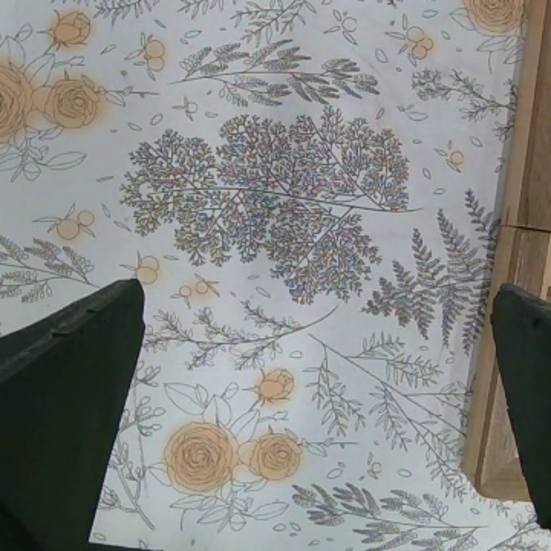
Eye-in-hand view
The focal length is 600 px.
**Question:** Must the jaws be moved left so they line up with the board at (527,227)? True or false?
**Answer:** False

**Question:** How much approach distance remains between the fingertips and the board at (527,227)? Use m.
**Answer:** 0.117 m

